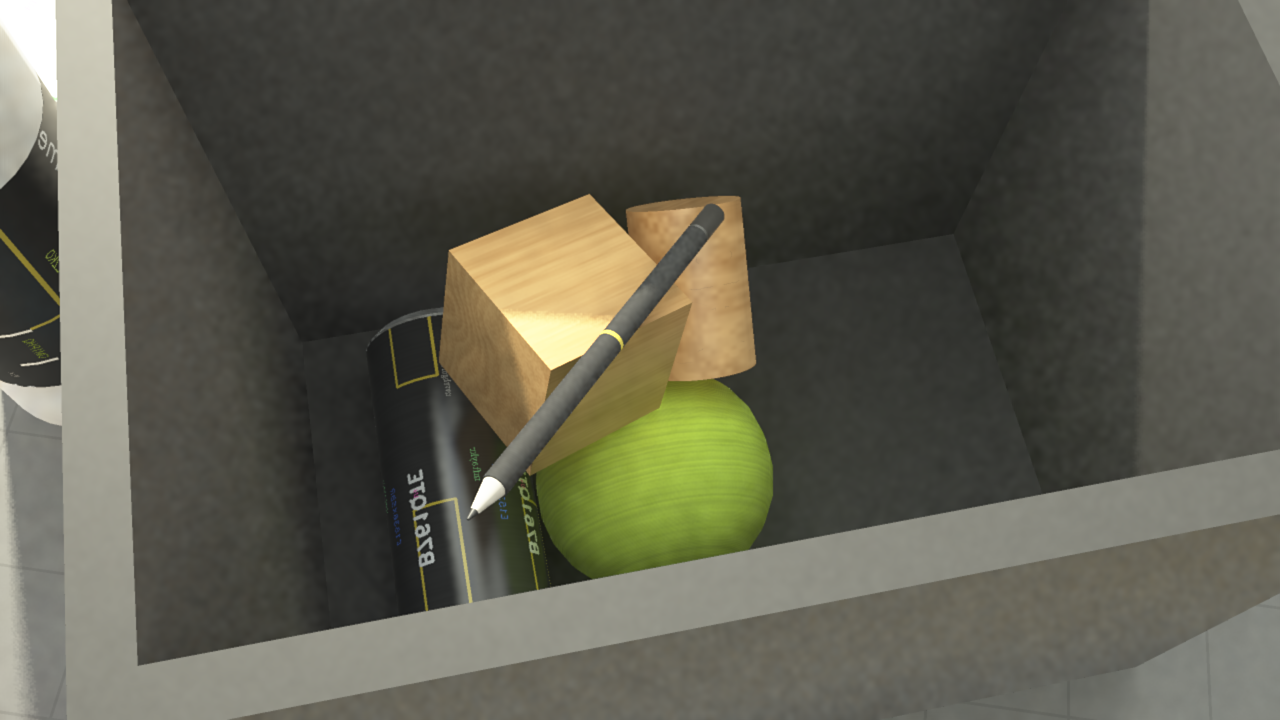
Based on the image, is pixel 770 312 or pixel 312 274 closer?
pixel 312 274

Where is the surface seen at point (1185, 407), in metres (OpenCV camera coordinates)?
(0.161, 0.014, 0.377)

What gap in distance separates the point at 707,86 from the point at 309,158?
0.128 meters

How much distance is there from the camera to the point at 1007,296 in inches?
19.46

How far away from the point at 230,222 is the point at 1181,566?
0.968 feet

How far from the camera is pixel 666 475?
408 millimetres

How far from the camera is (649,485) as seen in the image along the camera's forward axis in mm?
407

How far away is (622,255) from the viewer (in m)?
0.385

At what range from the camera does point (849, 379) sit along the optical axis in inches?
20.12

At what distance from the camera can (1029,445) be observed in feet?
1.633

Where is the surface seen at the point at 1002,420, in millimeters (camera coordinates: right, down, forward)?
(143, 24, 505)

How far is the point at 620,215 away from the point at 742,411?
9.1 cm

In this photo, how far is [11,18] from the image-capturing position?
545mm

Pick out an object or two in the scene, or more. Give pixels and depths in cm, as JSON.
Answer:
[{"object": "cube", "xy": [550, 320], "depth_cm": 36.3}]

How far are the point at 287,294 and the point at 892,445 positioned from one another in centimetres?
23.8

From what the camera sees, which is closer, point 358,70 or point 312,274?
point 358,70

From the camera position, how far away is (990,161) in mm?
488

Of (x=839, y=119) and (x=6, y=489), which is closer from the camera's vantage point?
(x=839, y=119)
